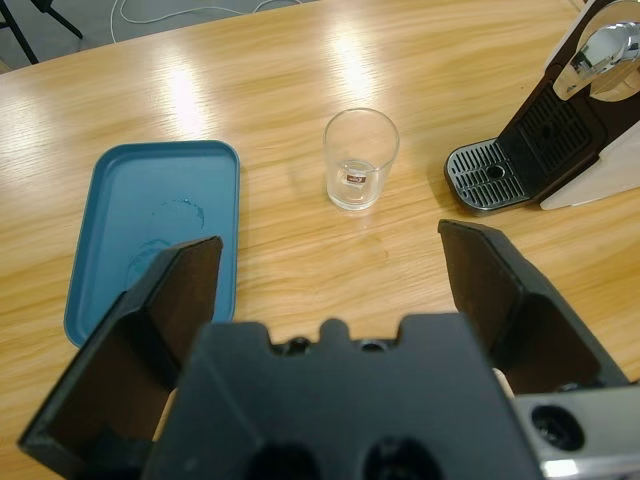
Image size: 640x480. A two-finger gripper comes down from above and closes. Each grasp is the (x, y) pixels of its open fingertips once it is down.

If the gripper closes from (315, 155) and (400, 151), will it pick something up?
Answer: Yes

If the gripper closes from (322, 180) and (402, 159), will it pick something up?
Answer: Yes

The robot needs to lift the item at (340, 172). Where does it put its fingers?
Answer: [[315, 148], [402, 162]]

